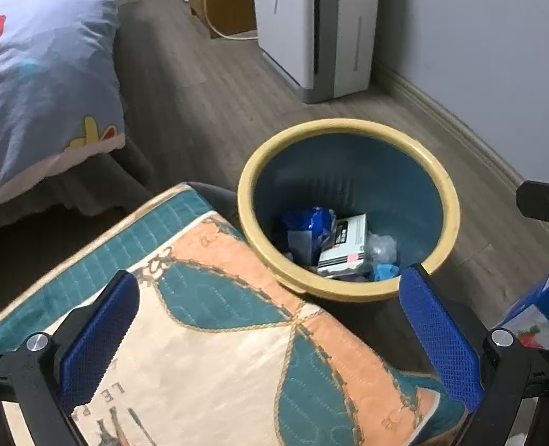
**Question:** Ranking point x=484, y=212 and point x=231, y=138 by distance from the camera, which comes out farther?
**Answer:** point x=231, y=138

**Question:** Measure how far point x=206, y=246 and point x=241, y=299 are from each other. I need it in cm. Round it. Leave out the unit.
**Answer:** 8

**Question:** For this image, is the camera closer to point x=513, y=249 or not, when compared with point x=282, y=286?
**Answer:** No.

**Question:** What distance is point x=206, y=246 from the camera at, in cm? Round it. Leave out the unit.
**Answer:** 36

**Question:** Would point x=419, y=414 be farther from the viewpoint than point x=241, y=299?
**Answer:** No.

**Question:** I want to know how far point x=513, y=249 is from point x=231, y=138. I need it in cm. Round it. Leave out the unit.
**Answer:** 75

